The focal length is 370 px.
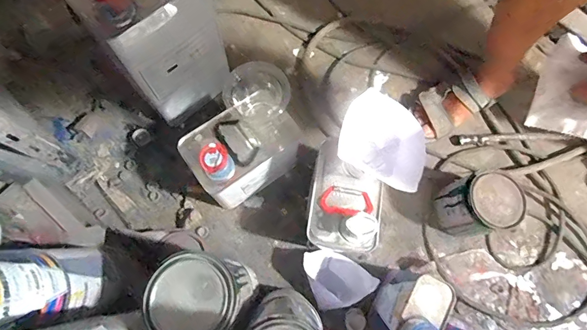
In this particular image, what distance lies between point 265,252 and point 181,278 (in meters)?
0.28

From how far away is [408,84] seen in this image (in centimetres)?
80.6

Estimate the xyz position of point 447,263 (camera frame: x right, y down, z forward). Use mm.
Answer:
(299, 190, 716)

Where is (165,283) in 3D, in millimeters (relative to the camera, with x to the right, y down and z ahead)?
(-147, 137, 445)

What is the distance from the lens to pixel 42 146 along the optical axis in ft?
2.08

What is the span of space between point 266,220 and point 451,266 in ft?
1.21

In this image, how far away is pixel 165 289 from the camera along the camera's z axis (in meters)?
0.44

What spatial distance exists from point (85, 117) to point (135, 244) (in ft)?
0.91

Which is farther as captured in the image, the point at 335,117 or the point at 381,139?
the point at 335,117

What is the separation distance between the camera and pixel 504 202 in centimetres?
61.7

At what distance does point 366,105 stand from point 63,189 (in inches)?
20.43

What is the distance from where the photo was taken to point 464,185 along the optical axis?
63.7 cm

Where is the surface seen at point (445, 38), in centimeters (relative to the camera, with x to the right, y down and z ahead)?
(35.9, -29.8, 84.7)

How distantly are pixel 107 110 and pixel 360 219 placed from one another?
557 mm

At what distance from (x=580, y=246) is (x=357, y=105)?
23.00 inches

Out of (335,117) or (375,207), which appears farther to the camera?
(335,117)

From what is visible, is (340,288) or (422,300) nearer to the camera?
(422,300)

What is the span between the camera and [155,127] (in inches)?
30.41

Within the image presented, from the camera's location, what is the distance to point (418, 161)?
48.9 centimetres

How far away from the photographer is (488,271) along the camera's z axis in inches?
28.17

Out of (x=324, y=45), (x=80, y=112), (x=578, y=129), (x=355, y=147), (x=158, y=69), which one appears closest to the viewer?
(x=578, y=129)

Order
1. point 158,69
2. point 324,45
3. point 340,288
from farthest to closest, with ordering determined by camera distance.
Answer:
point 324,45, point 340,288, point 158,69

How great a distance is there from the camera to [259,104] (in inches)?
24.11
